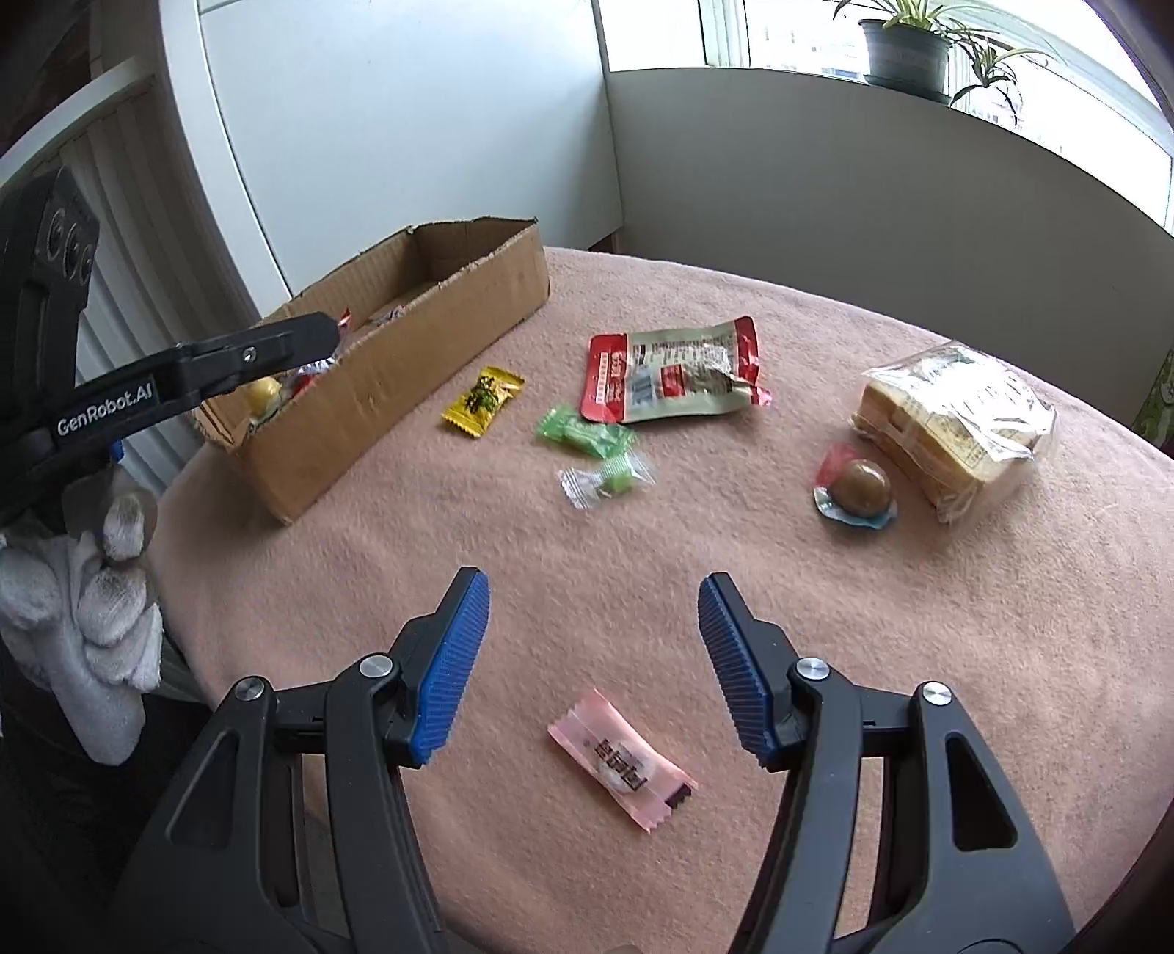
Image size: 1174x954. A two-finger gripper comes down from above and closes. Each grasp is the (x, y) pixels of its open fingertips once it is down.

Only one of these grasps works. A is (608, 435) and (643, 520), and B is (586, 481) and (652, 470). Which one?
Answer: A

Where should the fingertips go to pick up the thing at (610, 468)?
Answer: [[609, 449], [634, 503]]

